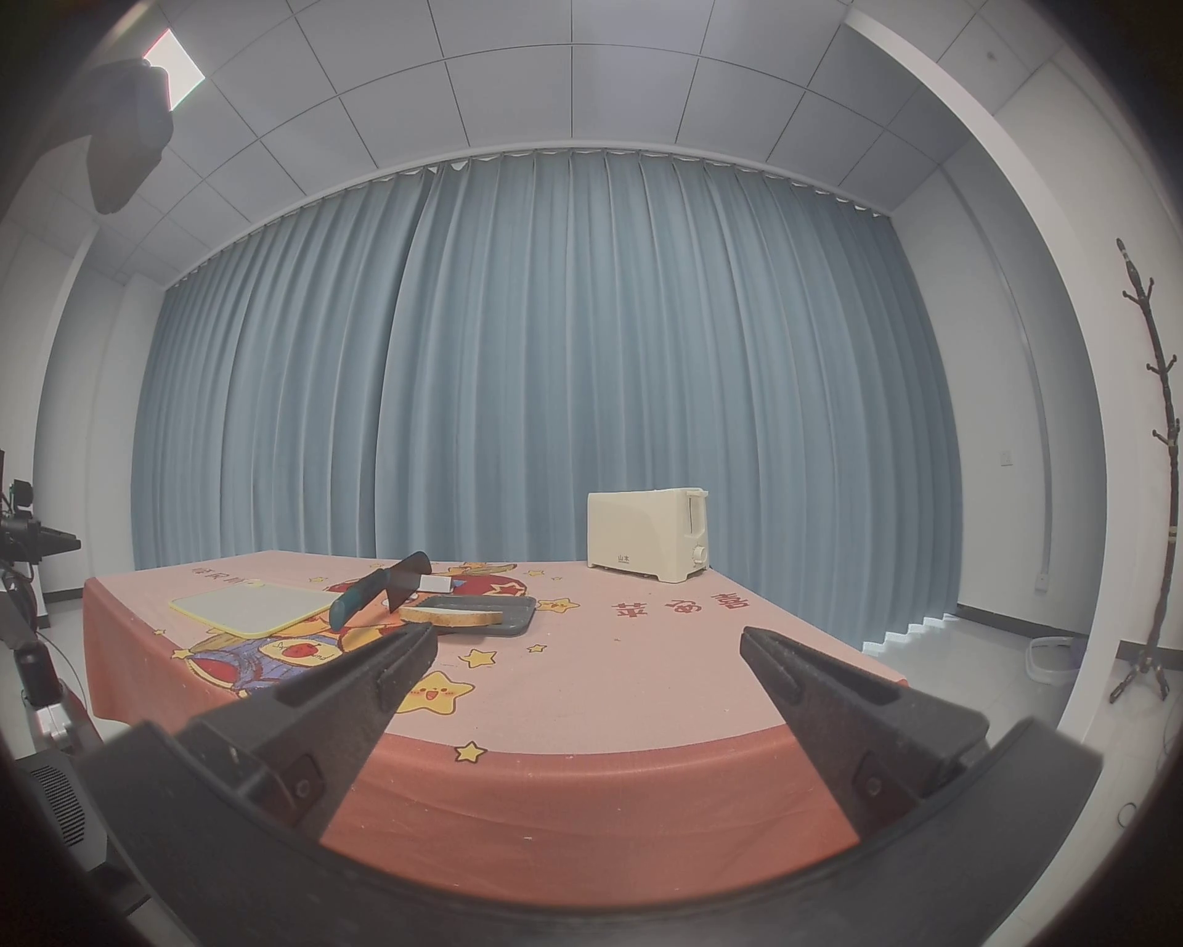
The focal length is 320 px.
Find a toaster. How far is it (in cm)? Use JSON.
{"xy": [642, 531], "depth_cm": 55.8}
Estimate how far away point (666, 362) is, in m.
1.274
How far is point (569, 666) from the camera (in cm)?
26.2
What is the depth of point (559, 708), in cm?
20.1
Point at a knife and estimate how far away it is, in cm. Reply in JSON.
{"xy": [400, 580], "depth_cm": 40.3}
